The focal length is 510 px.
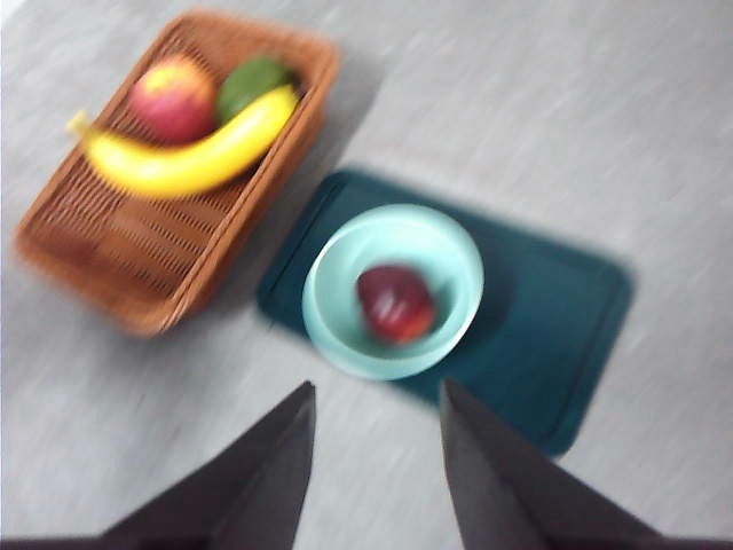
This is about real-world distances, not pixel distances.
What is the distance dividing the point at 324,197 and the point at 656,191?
267mm

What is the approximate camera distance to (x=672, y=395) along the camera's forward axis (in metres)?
0.35

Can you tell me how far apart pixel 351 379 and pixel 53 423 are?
0.26 meters

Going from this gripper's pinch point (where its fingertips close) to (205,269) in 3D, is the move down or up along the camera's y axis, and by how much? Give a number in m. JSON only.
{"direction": "up", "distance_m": 0.032}

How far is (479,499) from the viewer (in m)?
0.09

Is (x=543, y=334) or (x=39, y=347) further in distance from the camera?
(x=39, y=347)

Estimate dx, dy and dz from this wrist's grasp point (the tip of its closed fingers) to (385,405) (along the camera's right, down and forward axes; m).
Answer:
(0.006, 0.068, 0.261)

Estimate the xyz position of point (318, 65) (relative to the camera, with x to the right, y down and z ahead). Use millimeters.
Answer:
(-48, -176, 439)

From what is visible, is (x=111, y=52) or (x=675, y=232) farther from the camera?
(x=111, y=52)

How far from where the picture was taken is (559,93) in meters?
0.45

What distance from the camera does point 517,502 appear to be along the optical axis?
0.07m

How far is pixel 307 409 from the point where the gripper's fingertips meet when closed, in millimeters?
21

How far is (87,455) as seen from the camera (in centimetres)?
41.8

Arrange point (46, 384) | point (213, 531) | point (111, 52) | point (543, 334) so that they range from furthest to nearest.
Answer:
point (111, 52) → point (46, 384) → point (543, 334) → point (213, 531)

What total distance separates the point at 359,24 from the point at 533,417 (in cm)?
41.3

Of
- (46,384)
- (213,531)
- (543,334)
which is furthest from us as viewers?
(46,384)

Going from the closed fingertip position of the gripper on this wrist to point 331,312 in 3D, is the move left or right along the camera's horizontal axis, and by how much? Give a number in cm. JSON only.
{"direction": "left", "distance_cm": 3.3}

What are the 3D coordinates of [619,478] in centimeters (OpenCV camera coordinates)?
(15.7, 13.2, 33.5)

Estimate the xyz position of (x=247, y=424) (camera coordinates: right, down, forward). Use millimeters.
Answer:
(-99, 117, 401)

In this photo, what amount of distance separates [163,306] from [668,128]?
1.367ft

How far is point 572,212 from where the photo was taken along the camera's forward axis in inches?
16.03

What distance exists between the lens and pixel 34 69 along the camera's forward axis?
613 mm

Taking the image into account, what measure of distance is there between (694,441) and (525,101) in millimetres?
295

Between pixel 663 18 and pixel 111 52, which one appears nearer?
pixel 663 18

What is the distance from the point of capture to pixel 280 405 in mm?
108

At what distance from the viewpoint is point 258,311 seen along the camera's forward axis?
1.408 feet

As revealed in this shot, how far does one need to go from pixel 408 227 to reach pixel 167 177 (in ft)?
0.69
